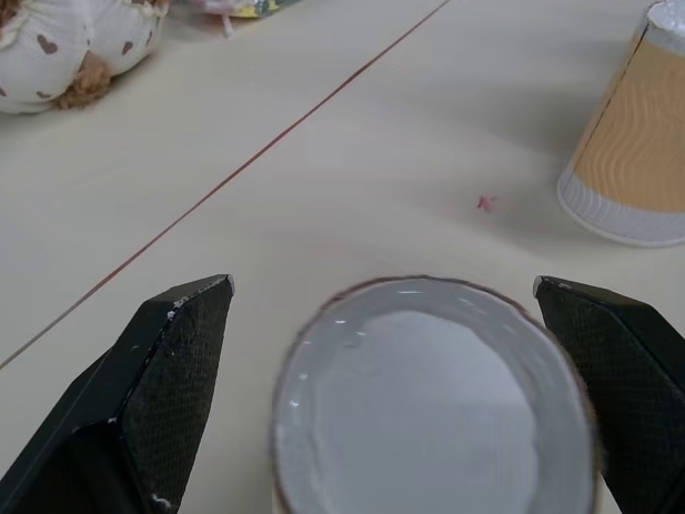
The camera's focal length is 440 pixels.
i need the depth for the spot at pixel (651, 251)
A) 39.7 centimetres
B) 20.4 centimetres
B
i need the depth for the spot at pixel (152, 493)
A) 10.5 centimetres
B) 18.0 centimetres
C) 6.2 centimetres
C
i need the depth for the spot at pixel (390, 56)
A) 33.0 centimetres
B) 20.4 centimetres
A
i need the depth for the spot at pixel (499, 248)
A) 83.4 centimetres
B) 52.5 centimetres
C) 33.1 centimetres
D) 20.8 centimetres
D
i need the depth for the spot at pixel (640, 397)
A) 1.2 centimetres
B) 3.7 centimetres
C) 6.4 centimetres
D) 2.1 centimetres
C
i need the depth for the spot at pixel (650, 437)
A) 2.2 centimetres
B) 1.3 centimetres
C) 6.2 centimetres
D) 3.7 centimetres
C
